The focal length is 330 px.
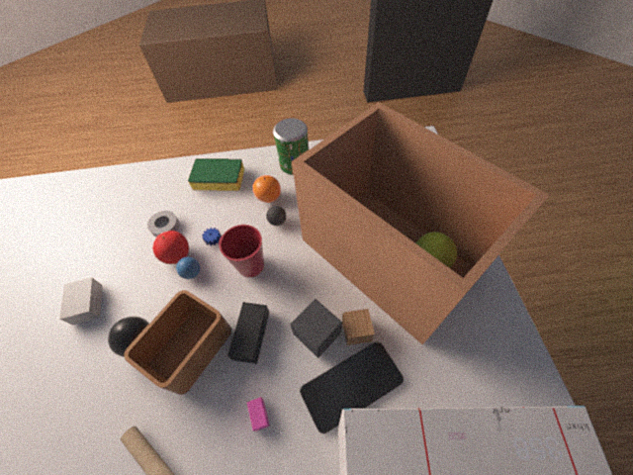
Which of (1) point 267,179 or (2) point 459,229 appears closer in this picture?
(2) point 459,229

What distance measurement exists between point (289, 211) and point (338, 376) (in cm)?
35.6

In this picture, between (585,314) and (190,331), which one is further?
(585,314)

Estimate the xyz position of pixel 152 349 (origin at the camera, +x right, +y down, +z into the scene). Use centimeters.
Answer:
(-27.3, 18.7, 55.0)

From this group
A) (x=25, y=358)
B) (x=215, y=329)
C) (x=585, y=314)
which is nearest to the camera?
(x=215, y=329)

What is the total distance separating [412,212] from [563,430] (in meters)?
0.458

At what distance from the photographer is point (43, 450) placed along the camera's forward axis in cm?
49.7

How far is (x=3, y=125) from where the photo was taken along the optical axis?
6.912ft

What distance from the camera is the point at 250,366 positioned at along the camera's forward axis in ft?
1.806

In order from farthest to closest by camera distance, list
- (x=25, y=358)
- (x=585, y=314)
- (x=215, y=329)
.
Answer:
(x=585, y=314), (x=25, y=358), (x=215, y=329)

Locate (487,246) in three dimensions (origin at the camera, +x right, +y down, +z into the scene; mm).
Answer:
(296, 16, 571)

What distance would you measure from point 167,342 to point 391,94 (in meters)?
1.957

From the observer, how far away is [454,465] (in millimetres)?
243

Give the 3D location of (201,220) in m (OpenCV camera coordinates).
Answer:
(-0.252, -0.038, 0.722)

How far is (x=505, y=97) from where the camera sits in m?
2.050

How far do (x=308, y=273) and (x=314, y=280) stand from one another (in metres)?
0.019

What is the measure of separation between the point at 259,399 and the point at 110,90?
8.347 feet

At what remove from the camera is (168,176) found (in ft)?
2.619

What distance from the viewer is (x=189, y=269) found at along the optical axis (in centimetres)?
61.4

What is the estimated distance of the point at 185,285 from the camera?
637 millimetres

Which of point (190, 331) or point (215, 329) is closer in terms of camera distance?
point (215, 329)

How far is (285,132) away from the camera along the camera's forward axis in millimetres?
703

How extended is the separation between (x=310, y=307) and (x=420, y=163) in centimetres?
30.8
